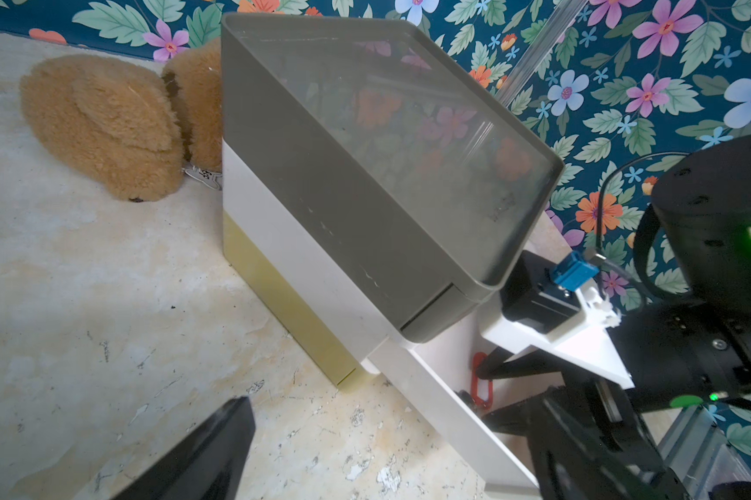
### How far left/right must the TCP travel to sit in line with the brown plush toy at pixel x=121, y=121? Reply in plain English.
Roughly 215 millimetres to the left.

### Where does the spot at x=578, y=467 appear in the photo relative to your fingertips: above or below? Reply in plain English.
The spot at x=578, y=467 appears below the fingertips in the photo.

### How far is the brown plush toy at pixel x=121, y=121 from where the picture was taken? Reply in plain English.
Its depth is about 229 millimetres.

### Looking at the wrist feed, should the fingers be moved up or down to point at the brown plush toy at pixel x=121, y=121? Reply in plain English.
Needs to go up.

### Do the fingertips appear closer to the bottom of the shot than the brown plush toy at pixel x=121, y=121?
Yes.

